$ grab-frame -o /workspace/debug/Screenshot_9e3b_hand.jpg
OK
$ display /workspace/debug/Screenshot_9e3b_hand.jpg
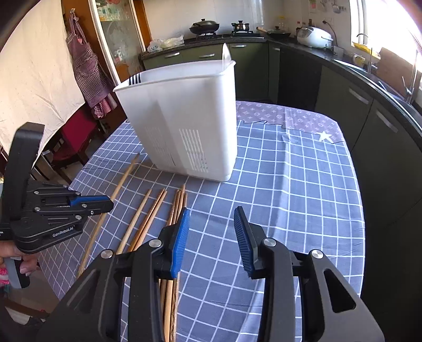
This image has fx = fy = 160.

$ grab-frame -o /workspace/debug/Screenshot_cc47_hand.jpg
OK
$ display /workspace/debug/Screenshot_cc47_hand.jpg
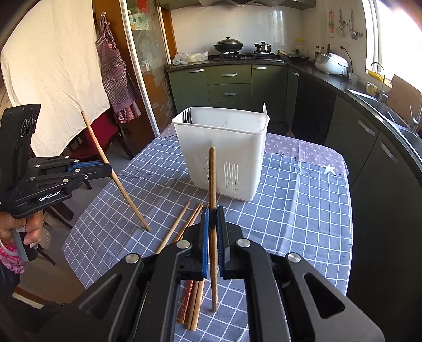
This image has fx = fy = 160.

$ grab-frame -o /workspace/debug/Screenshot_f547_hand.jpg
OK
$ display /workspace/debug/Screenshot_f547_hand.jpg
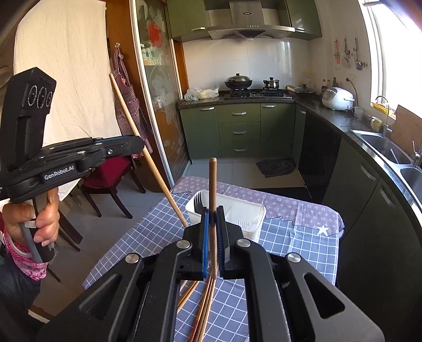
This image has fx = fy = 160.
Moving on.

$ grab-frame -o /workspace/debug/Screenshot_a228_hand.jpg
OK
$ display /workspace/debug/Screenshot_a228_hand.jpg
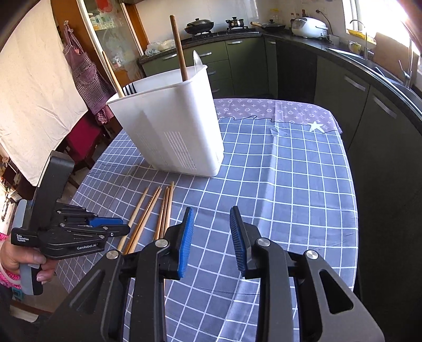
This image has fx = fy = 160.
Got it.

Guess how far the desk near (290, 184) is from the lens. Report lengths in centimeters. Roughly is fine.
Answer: 22
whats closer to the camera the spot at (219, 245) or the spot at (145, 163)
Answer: spot at (219, 245)
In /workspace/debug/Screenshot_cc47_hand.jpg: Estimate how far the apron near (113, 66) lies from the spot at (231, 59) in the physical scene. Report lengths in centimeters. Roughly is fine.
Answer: 114
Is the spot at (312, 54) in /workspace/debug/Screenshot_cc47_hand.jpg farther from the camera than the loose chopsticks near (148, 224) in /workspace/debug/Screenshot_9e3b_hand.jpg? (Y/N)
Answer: Y
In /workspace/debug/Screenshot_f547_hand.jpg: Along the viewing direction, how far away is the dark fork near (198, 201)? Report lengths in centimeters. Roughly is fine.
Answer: 33
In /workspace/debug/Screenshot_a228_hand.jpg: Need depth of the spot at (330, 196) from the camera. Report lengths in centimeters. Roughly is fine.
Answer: 19
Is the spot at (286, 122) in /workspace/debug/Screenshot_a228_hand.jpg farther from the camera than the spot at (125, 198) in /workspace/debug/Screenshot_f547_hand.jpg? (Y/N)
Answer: N
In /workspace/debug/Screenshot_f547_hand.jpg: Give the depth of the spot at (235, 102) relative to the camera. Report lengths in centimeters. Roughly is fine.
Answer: 156
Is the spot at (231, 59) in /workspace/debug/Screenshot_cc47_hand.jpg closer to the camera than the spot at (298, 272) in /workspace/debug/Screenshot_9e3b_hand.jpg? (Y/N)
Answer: N
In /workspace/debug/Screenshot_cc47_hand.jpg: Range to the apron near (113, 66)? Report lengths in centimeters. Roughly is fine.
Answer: 86
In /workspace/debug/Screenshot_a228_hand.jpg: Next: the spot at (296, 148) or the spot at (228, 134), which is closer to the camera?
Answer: spot at (296, 148)
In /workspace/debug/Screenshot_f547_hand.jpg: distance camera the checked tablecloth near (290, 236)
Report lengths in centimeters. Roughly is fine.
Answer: 37
